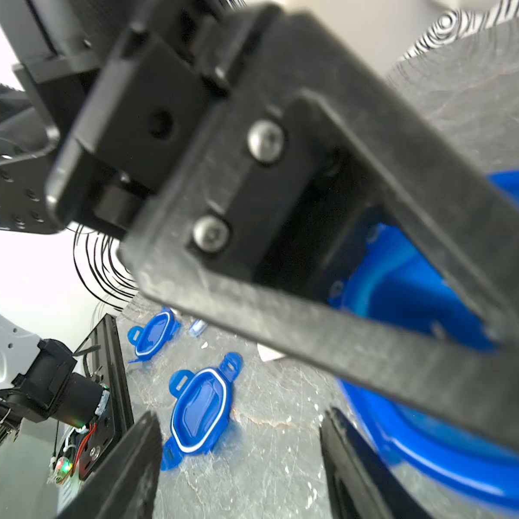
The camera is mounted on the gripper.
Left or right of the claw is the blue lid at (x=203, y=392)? Hmm, left.
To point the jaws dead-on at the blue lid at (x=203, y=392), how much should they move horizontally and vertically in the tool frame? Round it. Move 5cm to the left and 19cm down.
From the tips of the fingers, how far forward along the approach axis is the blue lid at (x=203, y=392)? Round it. About 17cm, forward only.
